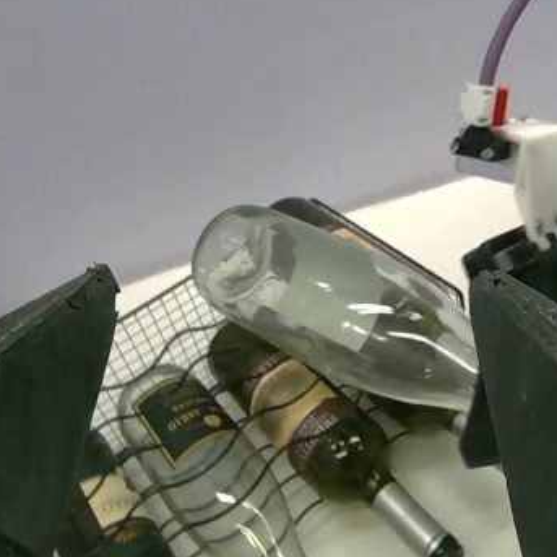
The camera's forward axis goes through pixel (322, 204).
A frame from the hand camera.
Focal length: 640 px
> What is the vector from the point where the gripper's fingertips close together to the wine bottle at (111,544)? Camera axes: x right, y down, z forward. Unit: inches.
-5.8, 9.0, 12.2
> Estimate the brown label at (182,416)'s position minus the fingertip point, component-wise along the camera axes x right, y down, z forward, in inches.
-4.3, 6.2, 15.0
